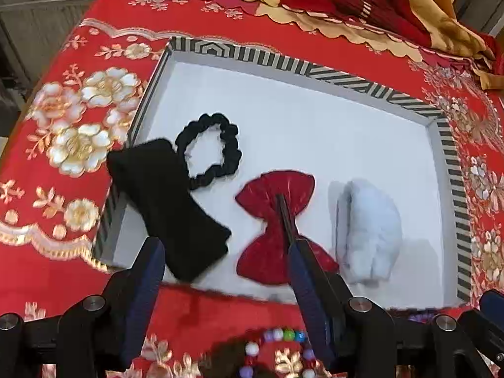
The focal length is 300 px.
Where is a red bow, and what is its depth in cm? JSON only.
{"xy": [263, 262], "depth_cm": 22.2}
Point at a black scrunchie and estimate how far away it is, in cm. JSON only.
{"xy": [227, 167], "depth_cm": 25.7}
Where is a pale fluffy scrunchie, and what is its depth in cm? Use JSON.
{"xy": [366, 218], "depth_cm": 21.9}
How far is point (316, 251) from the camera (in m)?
0.229
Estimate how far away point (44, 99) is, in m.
0.266
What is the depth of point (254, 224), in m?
0.247
